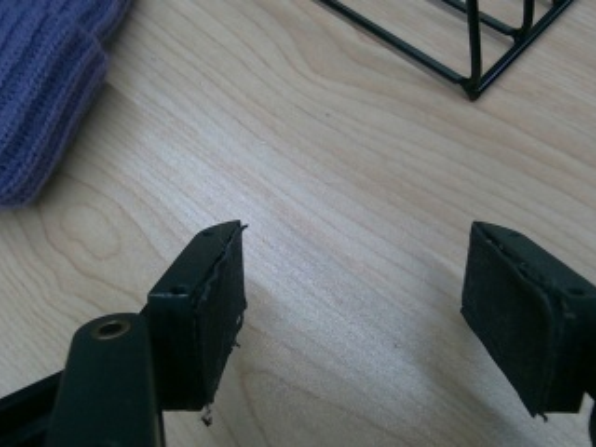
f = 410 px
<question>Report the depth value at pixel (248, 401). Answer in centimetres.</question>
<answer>10 centimetres.</answer>
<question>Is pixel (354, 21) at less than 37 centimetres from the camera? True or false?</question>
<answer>True.</answer>
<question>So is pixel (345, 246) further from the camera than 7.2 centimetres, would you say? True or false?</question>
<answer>True.</answer>
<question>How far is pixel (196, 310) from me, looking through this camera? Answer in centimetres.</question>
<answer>6 centimetres.</answer>
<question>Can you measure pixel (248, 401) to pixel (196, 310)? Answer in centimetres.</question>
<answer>5 centimetres.</answer>
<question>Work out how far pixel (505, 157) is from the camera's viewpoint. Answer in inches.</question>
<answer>5 inches.</answer>
